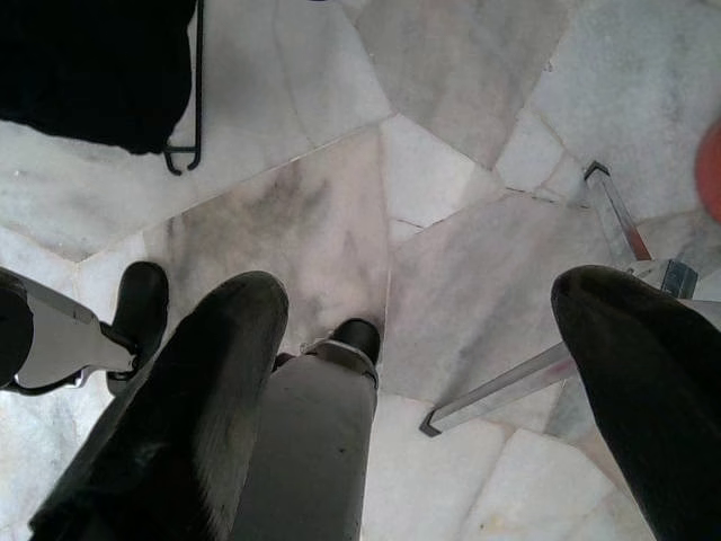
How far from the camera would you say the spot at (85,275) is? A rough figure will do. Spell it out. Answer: Twenty-four inches.
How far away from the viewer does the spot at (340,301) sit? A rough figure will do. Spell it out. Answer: Twenty-three inches.
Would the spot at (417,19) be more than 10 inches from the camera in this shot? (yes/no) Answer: Yes.
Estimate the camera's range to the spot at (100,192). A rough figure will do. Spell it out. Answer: Twenty-four inches.
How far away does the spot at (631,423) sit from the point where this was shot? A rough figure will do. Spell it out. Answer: Three inches.
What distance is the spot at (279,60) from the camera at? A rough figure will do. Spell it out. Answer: Twenty-three inches.
